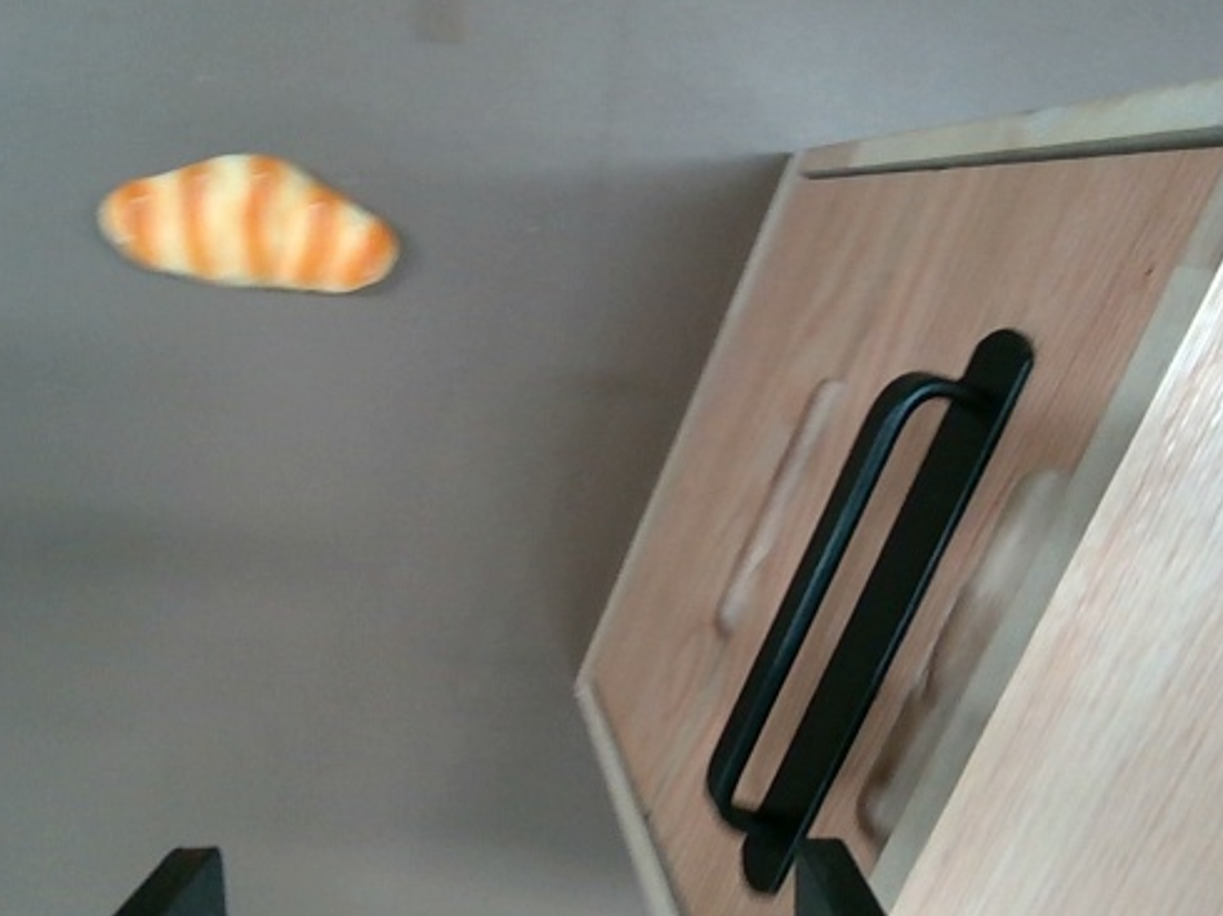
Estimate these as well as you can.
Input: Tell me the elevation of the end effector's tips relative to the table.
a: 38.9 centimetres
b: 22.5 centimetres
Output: a
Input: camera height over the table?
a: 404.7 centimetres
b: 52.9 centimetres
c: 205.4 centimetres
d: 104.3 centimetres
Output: b
